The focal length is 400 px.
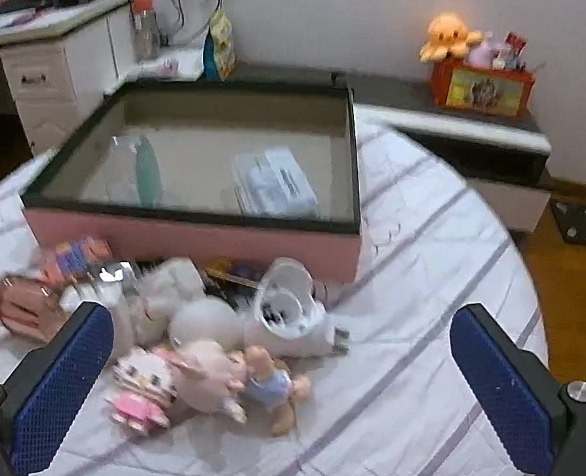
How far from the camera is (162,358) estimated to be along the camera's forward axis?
9.37 inches

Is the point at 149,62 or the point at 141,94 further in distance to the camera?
the point at 149,62

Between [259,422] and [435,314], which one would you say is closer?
[259,422]

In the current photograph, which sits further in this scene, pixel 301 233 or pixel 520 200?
pixel 520 200

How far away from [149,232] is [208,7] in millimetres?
1329

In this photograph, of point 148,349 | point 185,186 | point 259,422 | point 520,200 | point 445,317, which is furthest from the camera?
point 520,200

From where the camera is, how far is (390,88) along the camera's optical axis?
1282mm

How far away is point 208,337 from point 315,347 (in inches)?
2.61

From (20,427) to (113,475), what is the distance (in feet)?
0.577

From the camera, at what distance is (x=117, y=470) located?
0.641ft

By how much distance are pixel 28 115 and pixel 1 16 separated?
55.9 centimetres

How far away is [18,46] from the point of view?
37.31 inches

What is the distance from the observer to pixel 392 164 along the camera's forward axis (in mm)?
419

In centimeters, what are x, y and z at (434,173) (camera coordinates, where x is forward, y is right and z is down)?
(41.0, 15.1, -6.6)

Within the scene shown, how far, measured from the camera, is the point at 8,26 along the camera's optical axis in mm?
973

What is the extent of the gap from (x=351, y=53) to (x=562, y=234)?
108.8 cm

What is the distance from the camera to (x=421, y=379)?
0.808 ft

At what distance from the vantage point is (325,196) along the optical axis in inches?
14.90

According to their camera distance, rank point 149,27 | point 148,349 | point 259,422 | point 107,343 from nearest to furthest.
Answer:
point 107,343 → point 259,422 → point 148,349 → point 149,27

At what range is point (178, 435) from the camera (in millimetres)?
218

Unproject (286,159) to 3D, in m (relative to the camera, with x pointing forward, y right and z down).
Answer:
(0.362, -0.006, -0.071)

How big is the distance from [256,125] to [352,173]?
19.1 cm

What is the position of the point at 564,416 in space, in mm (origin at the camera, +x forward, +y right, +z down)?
(62, 54, 37)
